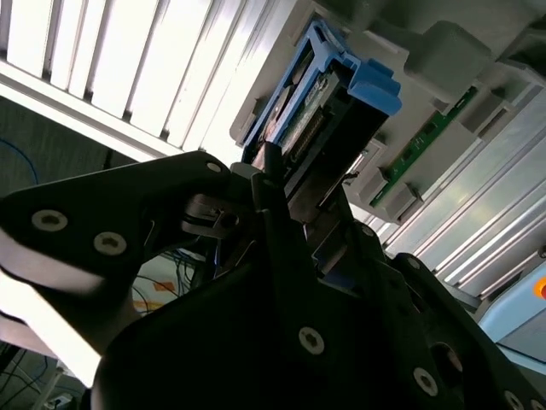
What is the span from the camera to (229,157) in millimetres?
352

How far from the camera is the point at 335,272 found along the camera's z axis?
4.85 inches

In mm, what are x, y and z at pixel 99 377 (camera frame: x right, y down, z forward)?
(-28, 28, 53)

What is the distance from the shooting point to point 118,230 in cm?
7.3

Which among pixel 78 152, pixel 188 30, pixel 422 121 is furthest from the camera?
pixel 78 152

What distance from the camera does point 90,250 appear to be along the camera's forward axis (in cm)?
6.6

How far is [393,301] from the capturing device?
86mm

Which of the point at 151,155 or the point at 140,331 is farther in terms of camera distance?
the point at 151,155

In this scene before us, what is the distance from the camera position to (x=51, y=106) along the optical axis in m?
0.333

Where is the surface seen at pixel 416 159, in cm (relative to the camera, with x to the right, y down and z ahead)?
(13.0, -3.9, 30.1)

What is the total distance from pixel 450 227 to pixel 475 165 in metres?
0.079

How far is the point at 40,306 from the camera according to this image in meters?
0.065

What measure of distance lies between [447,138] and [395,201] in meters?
0.078

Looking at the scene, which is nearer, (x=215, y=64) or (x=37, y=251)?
(x=37, y=251)

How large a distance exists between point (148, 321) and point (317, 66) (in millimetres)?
128

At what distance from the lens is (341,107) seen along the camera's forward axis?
0.124 metres

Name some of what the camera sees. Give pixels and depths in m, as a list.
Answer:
- disk (337, 111): 0.125 m

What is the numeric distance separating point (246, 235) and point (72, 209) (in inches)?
1.88
